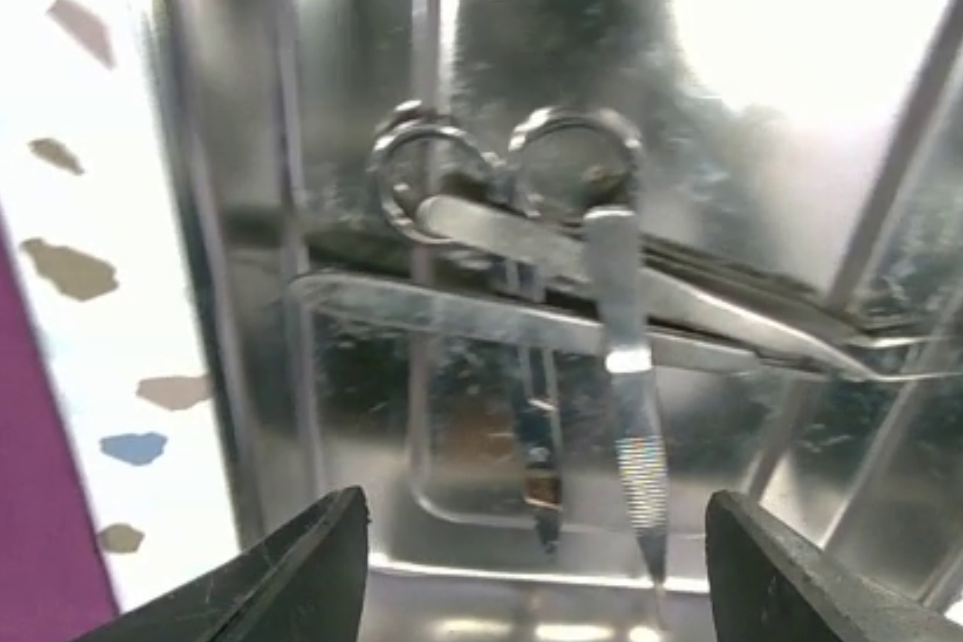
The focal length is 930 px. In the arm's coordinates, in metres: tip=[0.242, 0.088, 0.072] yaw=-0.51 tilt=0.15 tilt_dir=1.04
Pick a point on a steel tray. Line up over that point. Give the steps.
Steel tray: pixel (221, 176)
Going straight down, the gripper lands at: (536, 290)
Error right in the picture ≈ -0.047 m
Error up in the picture ≈ 0.047 m
Picture right, in the arm's axes = (cos(yaw), sin(yaw)) = (cos(-0.51), sin(-0.51)) = (0.873, -0.488)
Picture up, in the arm's axes = (-sin(yaw), cos(yaw)) = (0.488, 0.873)
Move = error right × picture right + error up × picture up = -0.047 × (0.873, -0.488) + 0.047 × (0.488, 0.873) = (-0.018, 0.064) m
Target = tip + move = (0.242, 0.088) + (-0.018, 0.064) = (0.224, 0.152) m
Length of the move = √((-0.018)² + 0.064²) = 0.066 m
Already lined up (within 0.02 m)? 0.066 ≥ 0.02, so no
